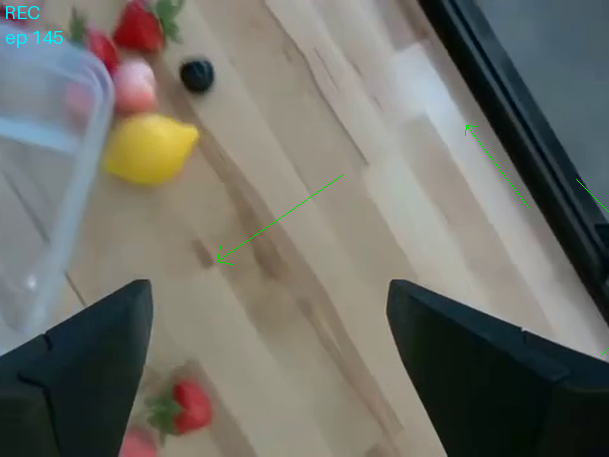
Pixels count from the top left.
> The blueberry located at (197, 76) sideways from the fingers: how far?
Close to 1.7 inches left.
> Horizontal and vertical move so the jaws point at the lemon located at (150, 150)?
The offset is 2.7 inches left and 0.5 inches up.
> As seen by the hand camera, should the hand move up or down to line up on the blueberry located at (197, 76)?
Up in the wrist-cam view.
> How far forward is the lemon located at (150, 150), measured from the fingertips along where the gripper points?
Approximately 6.2 inches.
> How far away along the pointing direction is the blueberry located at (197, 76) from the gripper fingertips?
Roughly 8.1 inches ahead of the tips.
